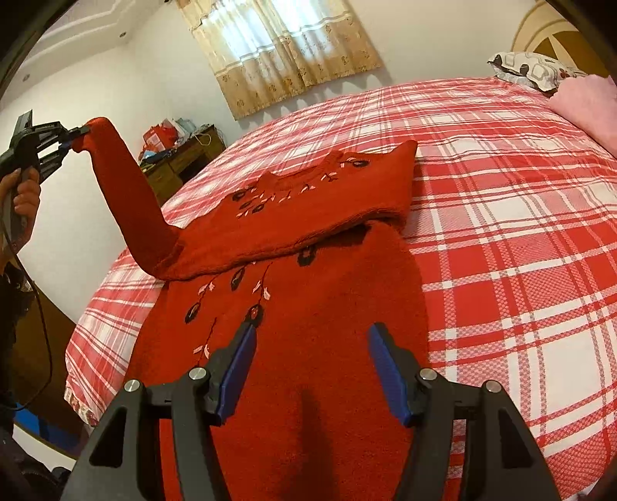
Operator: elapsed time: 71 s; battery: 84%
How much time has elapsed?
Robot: 71 s
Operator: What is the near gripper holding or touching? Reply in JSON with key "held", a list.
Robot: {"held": []}
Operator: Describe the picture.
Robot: A red sweater lies partly folded on a plaid bed while a hand-held gripper at the left lifts one sleeve, with another gripper's open jaws in the foreground.
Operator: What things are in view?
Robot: A red sweater, a bed with a red and white plaid cover, pillows, a patterned curtain, a wooden cabinet with items on top, a hand holding a black gripper, and another gripper's jaws in front.
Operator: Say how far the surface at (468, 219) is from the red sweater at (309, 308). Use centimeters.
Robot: 16.3 cm
